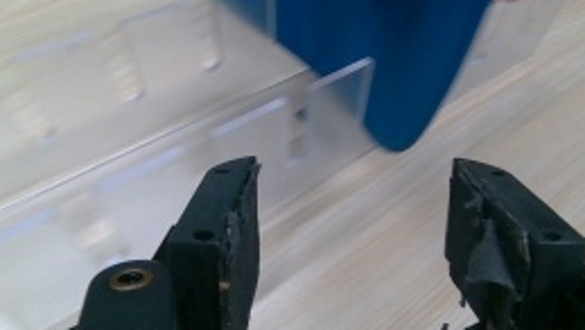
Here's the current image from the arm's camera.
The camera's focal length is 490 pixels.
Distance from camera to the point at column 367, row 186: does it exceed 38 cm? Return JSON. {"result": false}
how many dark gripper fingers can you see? two fingers
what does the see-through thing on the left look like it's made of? it looks like it's made of clear plastic or acrylic.
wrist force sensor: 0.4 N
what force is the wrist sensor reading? the wrist force sensor reads 0.4 N.
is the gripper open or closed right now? the gripper is open, with a wide gap between its fingers.
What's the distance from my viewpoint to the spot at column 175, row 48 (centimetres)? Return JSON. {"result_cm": 20.7}
